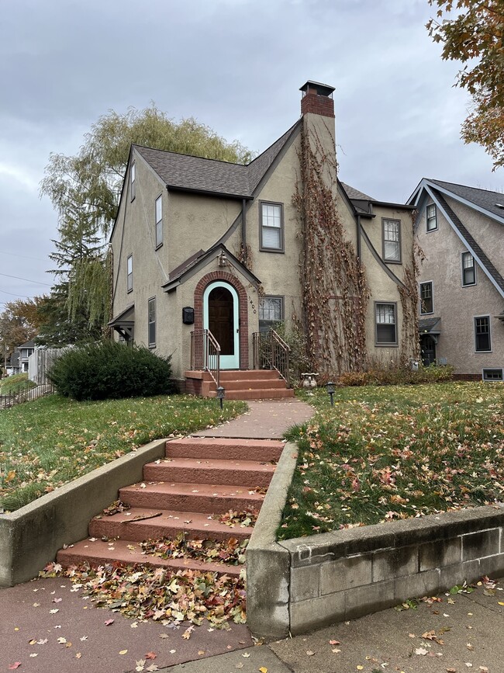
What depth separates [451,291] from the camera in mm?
22547

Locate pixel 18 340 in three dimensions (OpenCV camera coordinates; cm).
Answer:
(-3531, 59, 7419)

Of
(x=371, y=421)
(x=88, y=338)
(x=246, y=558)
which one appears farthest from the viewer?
(x=88, y=338)

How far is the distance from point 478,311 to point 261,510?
1940 centimetres

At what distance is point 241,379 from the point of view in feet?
42.0

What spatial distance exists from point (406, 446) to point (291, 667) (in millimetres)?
3374

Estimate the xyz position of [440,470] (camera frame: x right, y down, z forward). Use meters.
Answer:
(2.10, 1.50, 5.46)

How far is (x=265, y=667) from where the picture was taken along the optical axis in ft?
10.2

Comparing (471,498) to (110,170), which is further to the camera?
(110,170)

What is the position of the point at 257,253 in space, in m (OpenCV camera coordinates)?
(0.19, -2.65, 15.65)

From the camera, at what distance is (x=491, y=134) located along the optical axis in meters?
12.1

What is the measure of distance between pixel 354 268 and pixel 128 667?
1501 cm

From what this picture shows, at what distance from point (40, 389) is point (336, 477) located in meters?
17.2

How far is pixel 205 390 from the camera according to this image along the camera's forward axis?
12031mm

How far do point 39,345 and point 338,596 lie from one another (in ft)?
117

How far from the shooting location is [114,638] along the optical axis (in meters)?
3.46

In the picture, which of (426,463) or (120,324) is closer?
(426,463)

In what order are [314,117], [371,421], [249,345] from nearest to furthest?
1. [371,421]
2. [249,345]
3. [314,117]

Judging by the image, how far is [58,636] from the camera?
11.5 ft

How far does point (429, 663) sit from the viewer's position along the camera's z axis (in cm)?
313

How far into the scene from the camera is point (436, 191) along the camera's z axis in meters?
23.5

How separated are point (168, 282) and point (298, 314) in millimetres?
4460

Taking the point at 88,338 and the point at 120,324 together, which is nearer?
the point at 120,324
